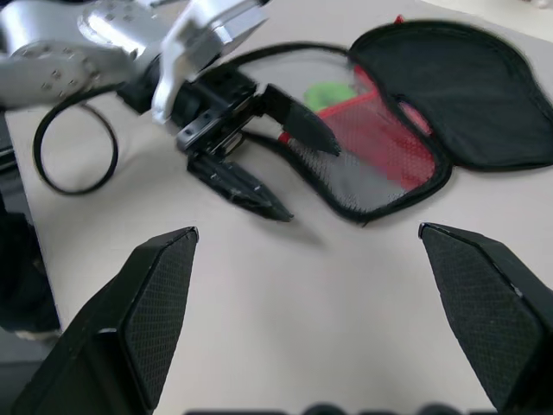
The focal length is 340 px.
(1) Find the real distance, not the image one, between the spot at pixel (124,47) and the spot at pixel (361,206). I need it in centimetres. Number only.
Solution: 19.7
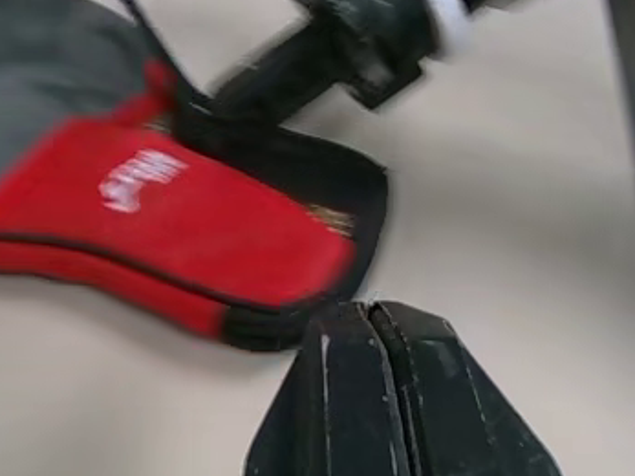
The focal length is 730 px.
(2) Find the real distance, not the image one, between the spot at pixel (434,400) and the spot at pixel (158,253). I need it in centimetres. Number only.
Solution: 17.8
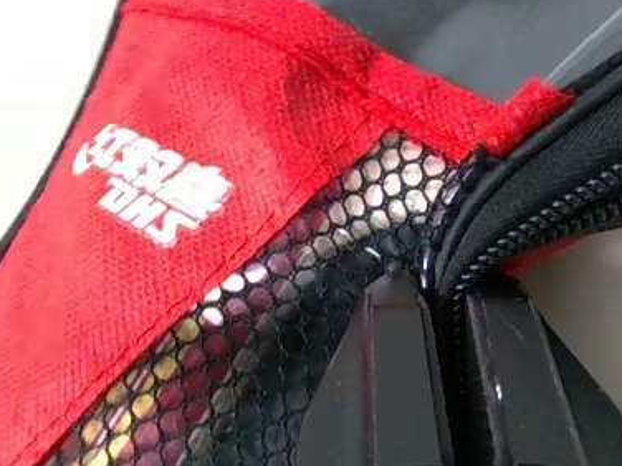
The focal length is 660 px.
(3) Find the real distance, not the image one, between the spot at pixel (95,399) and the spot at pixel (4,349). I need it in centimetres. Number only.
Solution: 3.4
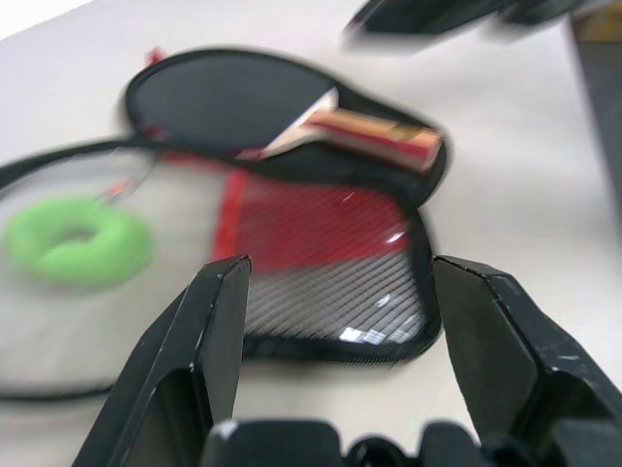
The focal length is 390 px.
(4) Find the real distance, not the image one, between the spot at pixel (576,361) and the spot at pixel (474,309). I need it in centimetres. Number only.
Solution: 2.1
